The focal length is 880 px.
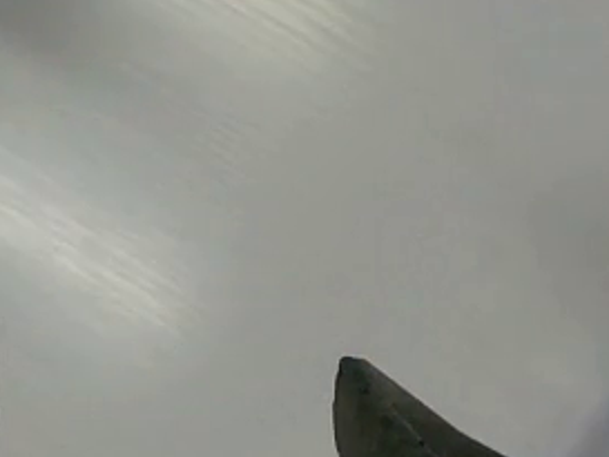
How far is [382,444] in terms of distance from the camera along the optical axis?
0.363 feet

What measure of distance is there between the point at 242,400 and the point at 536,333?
103 millimetres

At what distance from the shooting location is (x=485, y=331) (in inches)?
11.65

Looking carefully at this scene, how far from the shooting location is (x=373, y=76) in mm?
298

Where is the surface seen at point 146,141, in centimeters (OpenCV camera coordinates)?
(-5.8, -3.1, 31.5)

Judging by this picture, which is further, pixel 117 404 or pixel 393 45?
pixel 117 404

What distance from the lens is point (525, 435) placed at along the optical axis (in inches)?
11.60

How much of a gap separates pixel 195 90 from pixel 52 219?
0.074 m

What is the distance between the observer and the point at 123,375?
1.059 feet

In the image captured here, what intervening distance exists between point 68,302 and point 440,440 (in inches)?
9.59

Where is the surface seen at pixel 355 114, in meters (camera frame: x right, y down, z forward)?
(0.016, -0.038, 0.300)

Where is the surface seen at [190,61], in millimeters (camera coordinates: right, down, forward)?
(-41, -59, 310)

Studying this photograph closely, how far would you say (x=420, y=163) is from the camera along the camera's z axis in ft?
0.974

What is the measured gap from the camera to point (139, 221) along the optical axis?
318 millimetres

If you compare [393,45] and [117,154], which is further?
[117,154]

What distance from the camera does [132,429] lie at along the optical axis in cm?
32.4

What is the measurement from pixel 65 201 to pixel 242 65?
83mm

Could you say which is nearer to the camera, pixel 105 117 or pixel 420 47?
pixel 420 47

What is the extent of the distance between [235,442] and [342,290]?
69 mm

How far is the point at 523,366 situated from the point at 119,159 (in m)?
0.157

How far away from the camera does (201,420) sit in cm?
31.8
